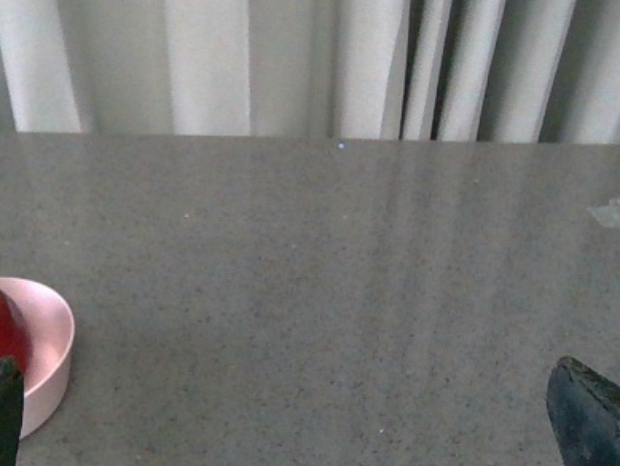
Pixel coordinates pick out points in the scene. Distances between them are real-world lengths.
If I drew a straight line from point (577, 385) to point (579, 246), how long would it be? -> Point (579, 246) lies at a distance from point (577, 385) of about 50.5 cm.
Less than 30 cm from the camera: is that where point (494, 267) is? -> No.
distance point (494, 267) and point (192, 126) -> From point (494, 267) to point (192, 126) it is 36.2 cm.
Note to self: check how much farther point (192, 126) is from the camera than point (368, 388). -> The front-to-back separation from point (368, 388) back to point (192, 126) is 29.7 cm.
